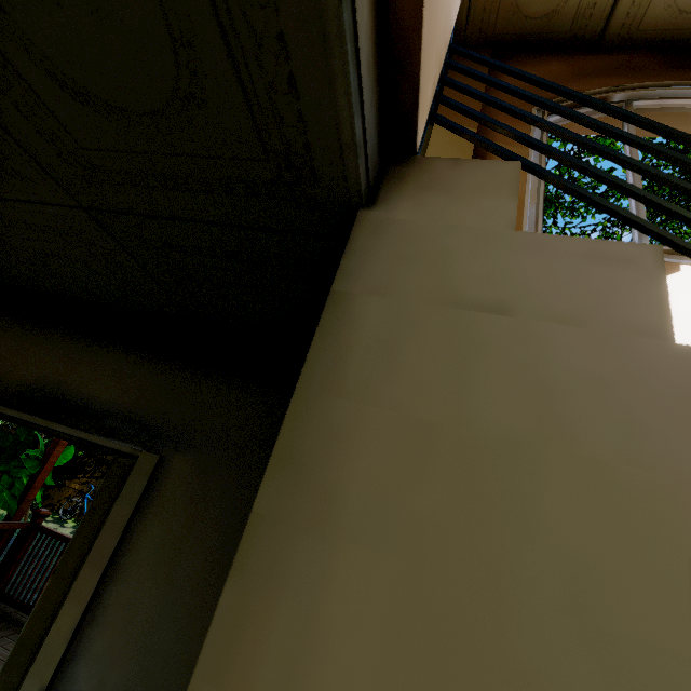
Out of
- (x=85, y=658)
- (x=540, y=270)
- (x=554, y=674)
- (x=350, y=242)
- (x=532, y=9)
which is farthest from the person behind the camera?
(x=532, y=9)

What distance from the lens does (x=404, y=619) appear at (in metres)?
0.47

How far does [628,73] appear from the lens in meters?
2.51

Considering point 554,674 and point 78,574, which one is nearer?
point 554,674

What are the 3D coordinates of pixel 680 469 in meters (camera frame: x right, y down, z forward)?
(0.49, 0.18, 0.50)

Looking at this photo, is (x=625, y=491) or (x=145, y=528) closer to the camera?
(x=625, y=491)

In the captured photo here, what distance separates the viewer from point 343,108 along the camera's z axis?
641 millimetres

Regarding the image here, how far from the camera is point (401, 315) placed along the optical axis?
0.68 m

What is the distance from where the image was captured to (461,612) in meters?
0.46

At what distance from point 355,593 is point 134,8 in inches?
39.5

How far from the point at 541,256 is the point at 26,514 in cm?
951

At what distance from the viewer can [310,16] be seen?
532 mm

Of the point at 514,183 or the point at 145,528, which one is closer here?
the point at 514,183

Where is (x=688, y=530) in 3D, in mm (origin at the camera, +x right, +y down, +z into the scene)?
(467, 252, 471)

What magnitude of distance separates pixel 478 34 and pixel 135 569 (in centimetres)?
422

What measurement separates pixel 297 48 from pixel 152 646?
6.31ft

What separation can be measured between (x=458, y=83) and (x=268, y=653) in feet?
4.83

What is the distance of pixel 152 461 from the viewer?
1624mm

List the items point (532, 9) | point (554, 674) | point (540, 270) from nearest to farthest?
point (554, 674)
point (540, 270)
point (532, 9)

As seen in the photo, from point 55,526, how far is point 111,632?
35.6 feet

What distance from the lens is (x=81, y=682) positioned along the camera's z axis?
1.30 m

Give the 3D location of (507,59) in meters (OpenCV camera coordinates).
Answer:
(1.32, -2.31, 2.80)

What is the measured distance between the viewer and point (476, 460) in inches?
21.5
